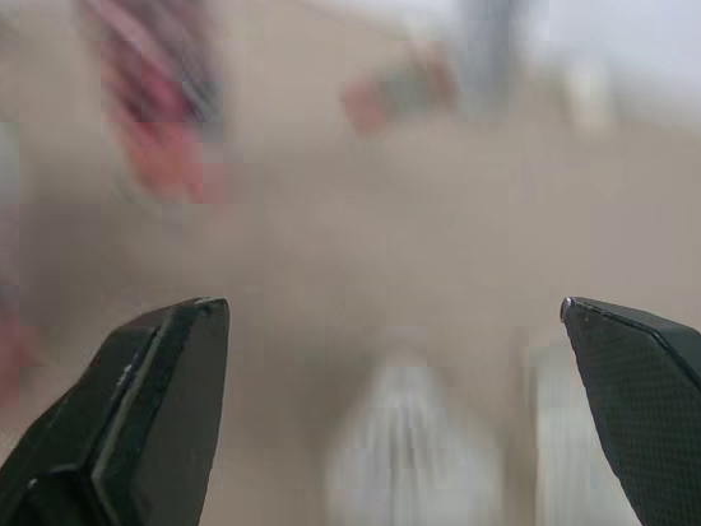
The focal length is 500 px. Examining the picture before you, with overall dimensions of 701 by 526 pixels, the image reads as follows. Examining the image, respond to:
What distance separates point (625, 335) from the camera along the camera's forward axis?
3.18 inches

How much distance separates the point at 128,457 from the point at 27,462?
0.012 m

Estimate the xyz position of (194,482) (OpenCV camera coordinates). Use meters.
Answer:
(-0.023, 0.032, 0.072)

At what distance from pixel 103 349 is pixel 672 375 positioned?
8.0 centimetres

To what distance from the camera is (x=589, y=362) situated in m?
0.094

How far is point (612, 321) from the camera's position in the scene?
0.279ft

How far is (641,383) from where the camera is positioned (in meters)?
0.076

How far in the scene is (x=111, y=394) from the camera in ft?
0.200

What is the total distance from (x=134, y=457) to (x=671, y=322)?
7.9 centimetres

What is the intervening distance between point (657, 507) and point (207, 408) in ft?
0.230

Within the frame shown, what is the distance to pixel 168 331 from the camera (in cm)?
7.4

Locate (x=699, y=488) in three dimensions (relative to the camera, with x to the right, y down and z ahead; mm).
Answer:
(45, 29, 64)

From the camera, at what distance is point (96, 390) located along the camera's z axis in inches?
2.45

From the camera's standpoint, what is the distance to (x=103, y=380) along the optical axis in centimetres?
6.4

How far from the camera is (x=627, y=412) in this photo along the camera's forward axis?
0.080m

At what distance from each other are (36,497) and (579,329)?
0.091 metres

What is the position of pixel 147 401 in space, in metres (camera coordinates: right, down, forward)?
(-0.025, 0.017, 0.062)

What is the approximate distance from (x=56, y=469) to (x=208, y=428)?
0.029 metres
